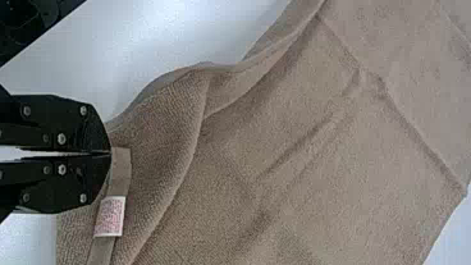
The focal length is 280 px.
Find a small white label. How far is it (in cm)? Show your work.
Location: (109, 215)
Edge pixels: (107, 236), (111, 196)
Apparent size = √((111 - 107)² + (236 - 196)²) = 40 px
Real size ≈ 2.7 cm
Depth = focal length × real size / apparent size = 280 × 2.7 / 40 = 18.9 cm
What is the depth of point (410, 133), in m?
0.313
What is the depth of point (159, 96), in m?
0.208
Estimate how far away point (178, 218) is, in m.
0.221
